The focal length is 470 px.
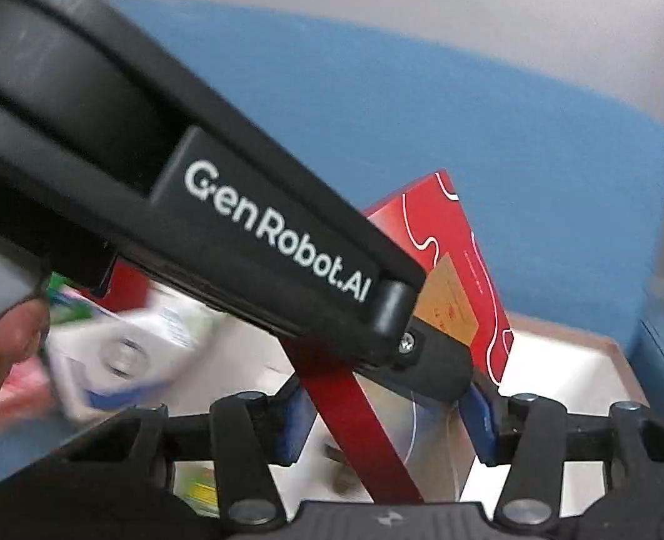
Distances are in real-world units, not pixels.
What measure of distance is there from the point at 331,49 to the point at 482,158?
0.17 metres

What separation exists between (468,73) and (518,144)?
0.258 feet

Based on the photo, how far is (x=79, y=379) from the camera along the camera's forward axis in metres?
0.31

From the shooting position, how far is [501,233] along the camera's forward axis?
1.226 feet

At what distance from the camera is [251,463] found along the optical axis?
2.76 inches

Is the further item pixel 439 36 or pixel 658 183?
pixel 439 36

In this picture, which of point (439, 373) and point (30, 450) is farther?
point (30, 450)

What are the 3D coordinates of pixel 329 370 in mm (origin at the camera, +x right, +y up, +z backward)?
(-1, -21, -96)

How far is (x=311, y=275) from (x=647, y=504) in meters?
0.06

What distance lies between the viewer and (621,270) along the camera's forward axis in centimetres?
35.4

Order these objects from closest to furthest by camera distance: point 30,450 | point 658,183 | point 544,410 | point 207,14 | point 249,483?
point 249,483 < point 544,410 < point 30,450 < point 658,183 < point 207,14

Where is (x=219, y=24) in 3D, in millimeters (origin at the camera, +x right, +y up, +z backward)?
(-119, 242, -409)

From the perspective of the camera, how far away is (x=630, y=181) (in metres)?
0.35

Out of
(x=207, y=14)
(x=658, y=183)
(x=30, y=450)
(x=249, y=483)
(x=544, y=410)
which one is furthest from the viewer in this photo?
(x=207, y=14)

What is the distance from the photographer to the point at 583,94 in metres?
0.36

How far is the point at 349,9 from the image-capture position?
0.44m

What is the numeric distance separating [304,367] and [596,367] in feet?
1.09

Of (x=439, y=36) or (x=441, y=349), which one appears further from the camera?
(x=439, y=36)

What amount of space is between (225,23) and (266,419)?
0.42m

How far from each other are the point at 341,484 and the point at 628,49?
1.617ft

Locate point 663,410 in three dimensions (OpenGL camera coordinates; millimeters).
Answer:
(250, -110, -278)

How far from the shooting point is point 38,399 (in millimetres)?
313

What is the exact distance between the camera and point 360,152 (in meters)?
0.39
